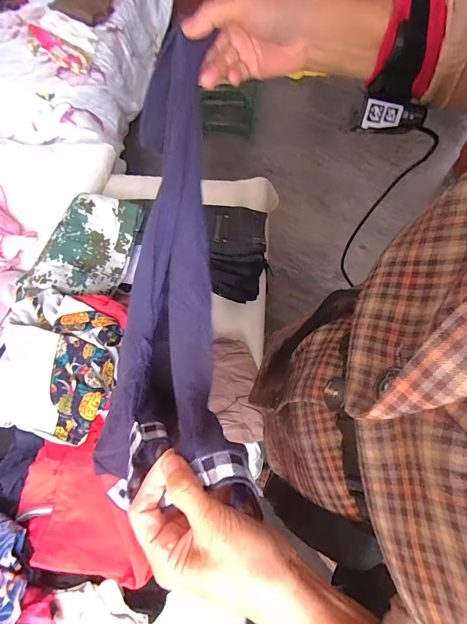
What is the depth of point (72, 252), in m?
0.766
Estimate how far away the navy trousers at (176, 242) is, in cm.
34.0
